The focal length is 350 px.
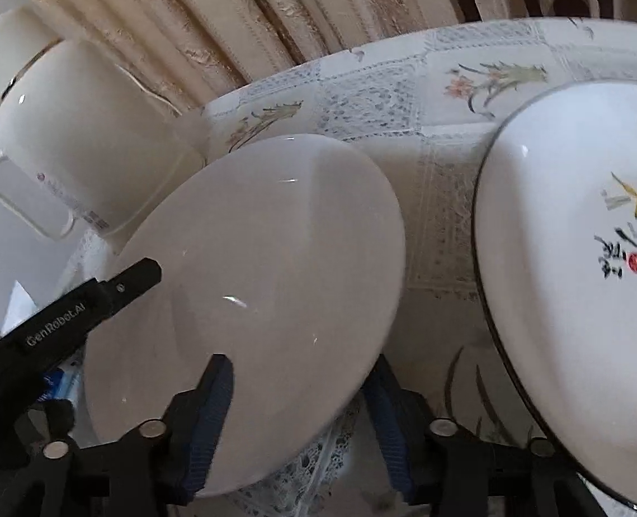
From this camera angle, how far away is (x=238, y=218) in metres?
0.205

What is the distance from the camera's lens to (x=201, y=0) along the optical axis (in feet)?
1.531

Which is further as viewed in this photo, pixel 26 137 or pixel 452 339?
pixel 26 137

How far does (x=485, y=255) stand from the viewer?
0.318ft

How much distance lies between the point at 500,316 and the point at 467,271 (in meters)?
0.050

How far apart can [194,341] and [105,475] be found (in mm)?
123

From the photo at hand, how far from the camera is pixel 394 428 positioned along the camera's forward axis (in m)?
0.079

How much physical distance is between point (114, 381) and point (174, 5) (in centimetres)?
65.4

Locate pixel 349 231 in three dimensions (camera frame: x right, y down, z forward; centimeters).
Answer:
(1.4, -1.2, 15.1)

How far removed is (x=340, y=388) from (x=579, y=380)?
0.084m

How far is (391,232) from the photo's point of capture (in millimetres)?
124

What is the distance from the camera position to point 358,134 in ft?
0.718

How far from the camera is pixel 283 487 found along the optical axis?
113 mm

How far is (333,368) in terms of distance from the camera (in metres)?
0.115

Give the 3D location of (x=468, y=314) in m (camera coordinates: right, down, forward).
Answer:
(0.058, 0.021, 0.123)

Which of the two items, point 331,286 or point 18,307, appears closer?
point 331,286

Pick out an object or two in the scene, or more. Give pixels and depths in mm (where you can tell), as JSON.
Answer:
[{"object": "plain plate", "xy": [253, 281], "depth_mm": 180}, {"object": "painted plate", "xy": [622, 305]}]

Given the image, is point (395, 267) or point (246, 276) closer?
point (395, 267)
